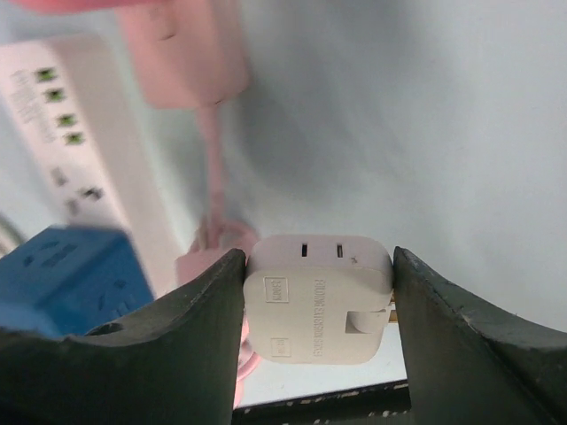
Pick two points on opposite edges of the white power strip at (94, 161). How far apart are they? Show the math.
True span ≈ 5.9 cm
Endpoints: (49, 185), (139, 138)
Span in the image = sqrt((139 - 49)^2 + (185 - 138)^2) = 102 px
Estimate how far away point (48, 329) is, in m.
0.17
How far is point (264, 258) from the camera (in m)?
0.14
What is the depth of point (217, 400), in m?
0.10
